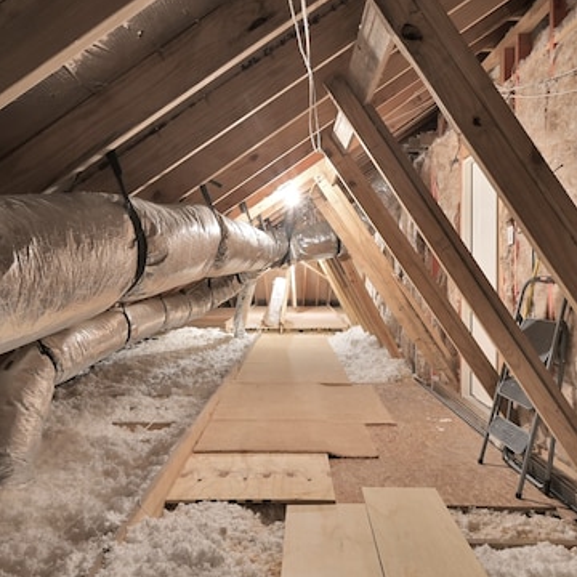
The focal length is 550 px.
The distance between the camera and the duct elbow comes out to 2.87 meters.
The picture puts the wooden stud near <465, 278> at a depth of 3.25 meters.
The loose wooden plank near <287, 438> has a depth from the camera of 3.81 meters.
